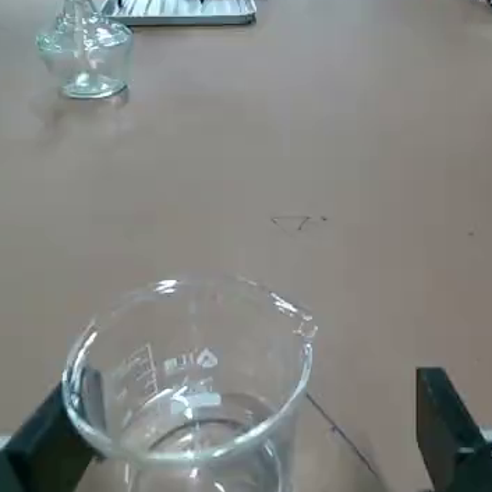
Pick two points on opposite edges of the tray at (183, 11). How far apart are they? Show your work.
Real span: about 20.5 cm
Opposite edges: (105, 2), (252, 2)
Span in the image = 252 - 105 = 147 px
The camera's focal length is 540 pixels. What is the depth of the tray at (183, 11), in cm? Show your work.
Distance = focal length * real span / span in the image = 540 * 20.5 / 147 = 75.3 cm
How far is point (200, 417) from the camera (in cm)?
17.6
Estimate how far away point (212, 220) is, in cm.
30.5
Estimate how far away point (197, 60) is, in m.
0.553
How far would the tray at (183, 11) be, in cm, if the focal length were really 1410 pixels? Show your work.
Distance = focal length * real span / span in the image = 1410 * 20.5 / 147 = 196.6 cm
